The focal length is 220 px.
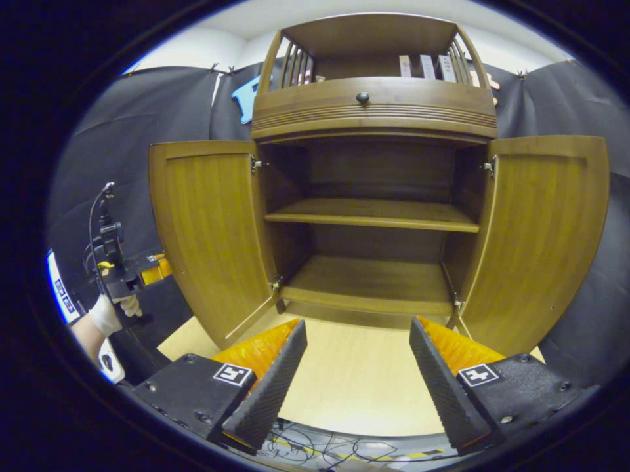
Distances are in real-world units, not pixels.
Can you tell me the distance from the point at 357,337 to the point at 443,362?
565 mm

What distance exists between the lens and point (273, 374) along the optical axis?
8.2 centimetres

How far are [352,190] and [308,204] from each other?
223mm

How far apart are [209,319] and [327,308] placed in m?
0.434

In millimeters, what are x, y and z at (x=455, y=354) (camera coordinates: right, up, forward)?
(71, -73, 75)

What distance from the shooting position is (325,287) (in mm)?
685

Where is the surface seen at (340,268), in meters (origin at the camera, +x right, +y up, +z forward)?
(0.097, -0.145, 0.808)

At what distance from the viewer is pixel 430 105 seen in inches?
11.90

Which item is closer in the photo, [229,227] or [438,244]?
[229,227]

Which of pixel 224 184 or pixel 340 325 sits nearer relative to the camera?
pixel 224 184

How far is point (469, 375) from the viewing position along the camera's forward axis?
5.0 centimetres

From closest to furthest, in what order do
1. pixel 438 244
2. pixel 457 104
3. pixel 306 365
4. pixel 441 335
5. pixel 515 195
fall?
pixel 441 335
pixel 515 195
pixel 457 104
pixel 306 365
pixel 438 244

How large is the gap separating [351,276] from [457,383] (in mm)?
704

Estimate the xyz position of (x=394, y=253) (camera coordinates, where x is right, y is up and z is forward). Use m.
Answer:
(0.334, -0.084, 0.829)

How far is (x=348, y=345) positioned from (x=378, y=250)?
0.473 metres

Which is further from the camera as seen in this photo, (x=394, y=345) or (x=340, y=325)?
(x=340, y=325)

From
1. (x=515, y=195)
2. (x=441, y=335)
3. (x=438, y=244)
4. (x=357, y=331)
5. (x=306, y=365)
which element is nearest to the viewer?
(x=441, y=335)

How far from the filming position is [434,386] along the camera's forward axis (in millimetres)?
67

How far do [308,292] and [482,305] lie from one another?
0.513m

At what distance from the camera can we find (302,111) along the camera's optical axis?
0.406 meters

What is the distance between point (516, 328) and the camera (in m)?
0.187

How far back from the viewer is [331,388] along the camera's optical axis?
1.254 ft

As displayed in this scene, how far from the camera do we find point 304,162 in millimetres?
763
